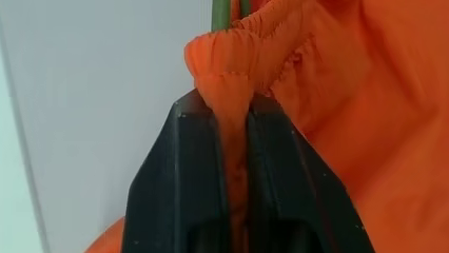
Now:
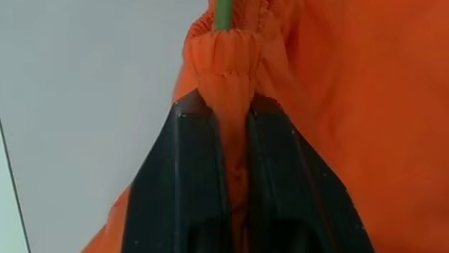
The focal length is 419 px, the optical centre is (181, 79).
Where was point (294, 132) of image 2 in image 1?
on the gripper
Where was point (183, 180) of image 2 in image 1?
on the gripper
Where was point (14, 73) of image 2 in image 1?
[33, 77]
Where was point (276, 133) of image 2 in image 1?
on the gripper
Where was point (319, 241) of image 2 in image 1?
on the gripper
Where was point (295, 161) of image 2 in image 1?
on the gripper
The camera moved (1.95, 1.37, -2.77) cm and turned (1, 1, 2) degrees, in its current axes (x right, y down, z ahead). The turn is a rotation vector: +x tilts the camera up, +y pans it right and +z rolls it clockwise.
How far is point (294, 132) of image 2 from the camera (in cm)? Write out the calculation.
In image 1: it moves with the camera, so can't triangulate
Depth ≈ 7.3 cm
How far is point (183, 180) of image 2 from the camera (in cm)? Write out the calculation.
In image 1: it moves with the camera, so can't triangulate
Depth ≈ 6.5 cm
